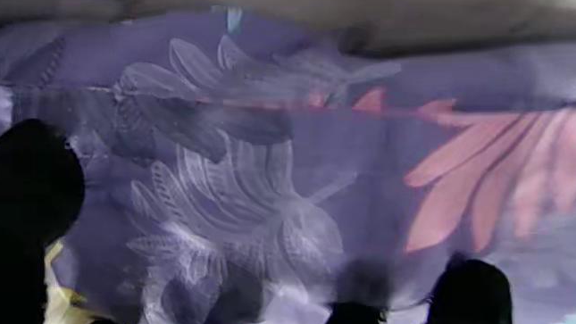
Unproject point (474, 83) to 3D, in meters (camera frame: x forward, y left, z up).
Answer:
(0.128, -0.043, 0.019)

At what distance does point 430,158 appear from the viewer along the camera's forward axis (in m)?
0.127

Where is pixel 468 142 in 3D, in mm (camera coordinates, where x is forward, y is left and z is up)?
(128, -42, 5)

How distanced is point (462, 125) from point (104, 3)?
0.340ft

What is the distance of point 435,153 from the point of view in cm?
12.7

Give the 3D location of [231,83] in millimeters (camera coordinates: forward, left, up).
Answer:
(113, 13, 18)

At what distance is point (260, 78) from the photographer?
4.53 inches

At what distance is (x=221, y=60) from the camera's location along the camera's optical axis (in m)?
0.112

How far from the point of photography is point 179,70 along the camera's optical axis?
0.109m

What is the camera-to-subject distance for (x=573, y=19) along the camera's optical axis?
0.163 metres

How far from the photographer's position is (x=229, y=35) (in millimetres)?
114

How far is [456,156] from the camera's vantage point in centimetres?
12.9

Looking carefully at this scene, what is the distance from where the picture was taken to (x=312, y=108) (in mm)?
118
